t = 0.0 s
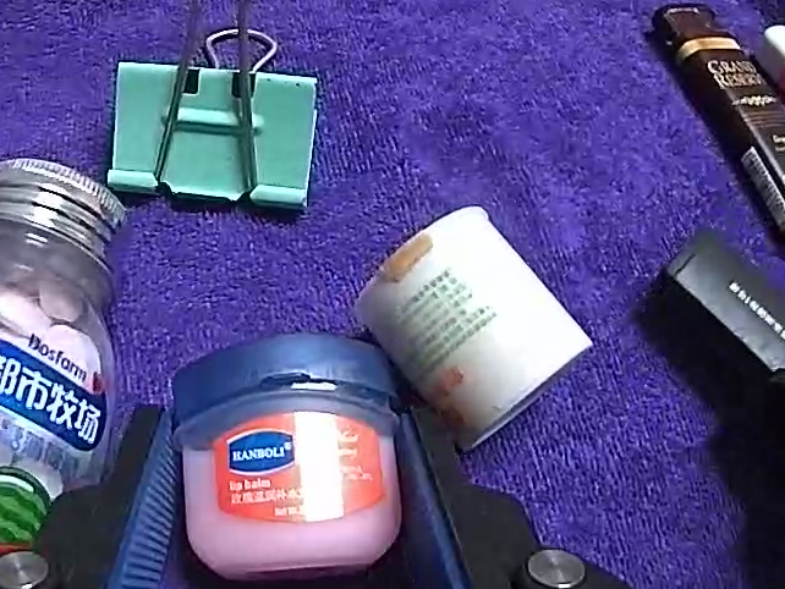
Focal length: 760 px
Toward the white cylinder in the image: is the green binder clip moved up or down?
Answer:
Down.
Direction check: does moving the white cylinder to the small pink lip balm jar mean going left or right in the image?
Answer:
Left.
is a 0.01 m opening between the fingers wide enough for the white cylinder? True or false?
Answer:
False.
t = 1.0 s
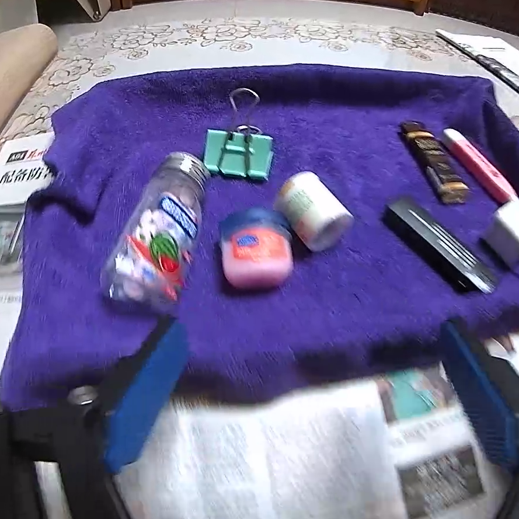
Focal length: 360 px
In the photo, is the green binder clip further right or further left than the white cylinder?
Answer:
Left.
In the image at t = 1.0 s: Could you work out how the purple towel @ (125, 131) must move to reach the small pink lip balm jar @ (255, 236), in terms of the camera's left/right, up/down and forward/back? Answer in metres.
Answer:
Right by 0.105 m, down by 0.072 m, back by 0.052 m.
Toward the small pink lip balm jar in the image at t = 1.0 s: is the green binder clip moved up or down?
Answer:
Down.
